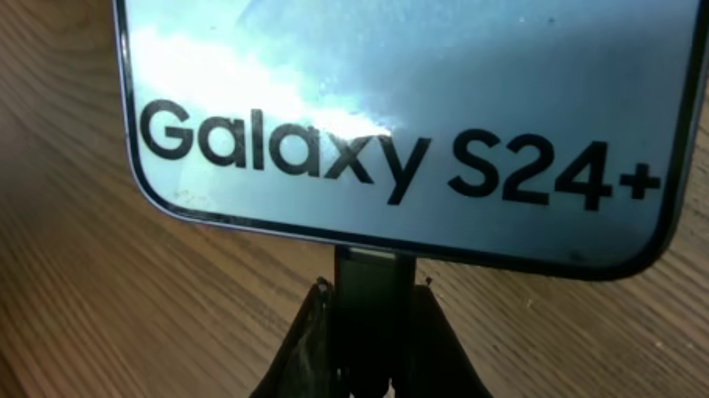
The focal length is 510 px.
Q: how far r the fingers from the phone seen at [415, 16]
Measure in centimeters. No need to be exact.
A: 6 cm
